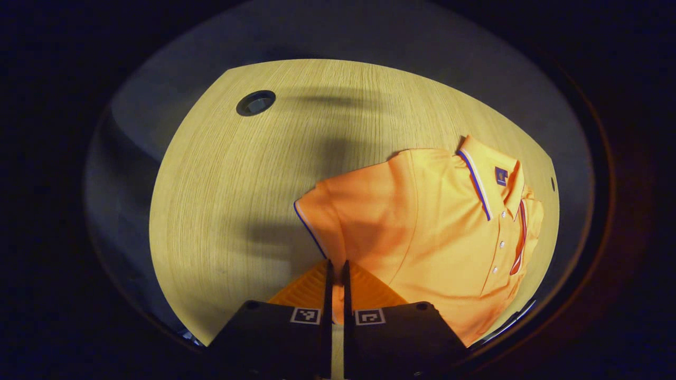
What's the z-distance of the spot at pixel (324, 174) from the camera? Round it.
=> 17cm
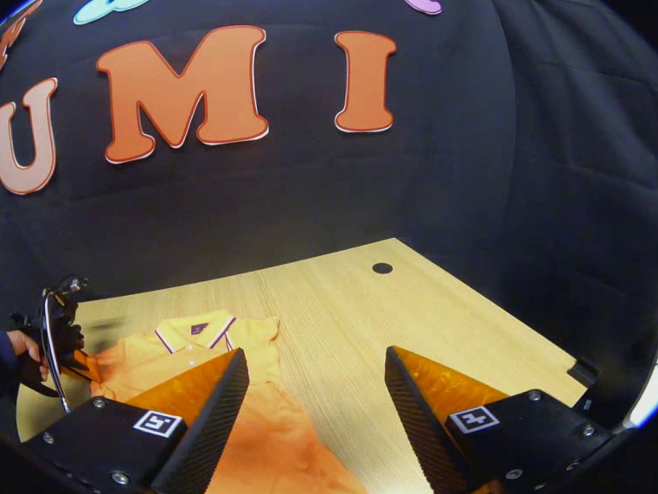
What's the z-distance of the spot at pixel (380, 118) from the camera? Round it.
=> 58cm
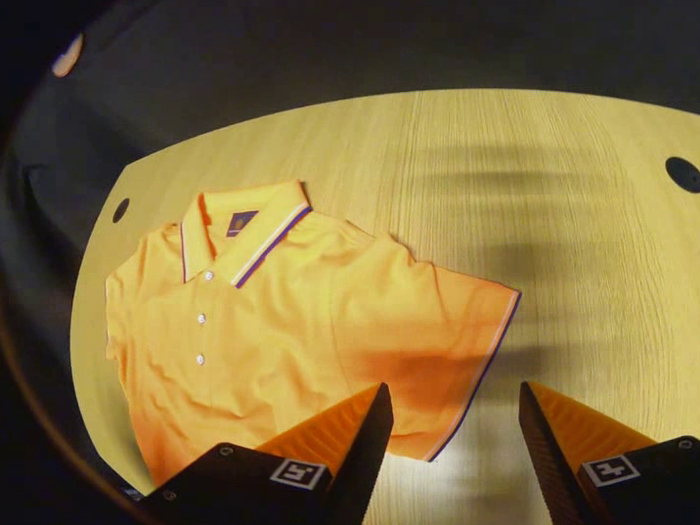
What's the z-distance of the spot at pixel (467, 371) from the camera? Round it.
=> 18cm
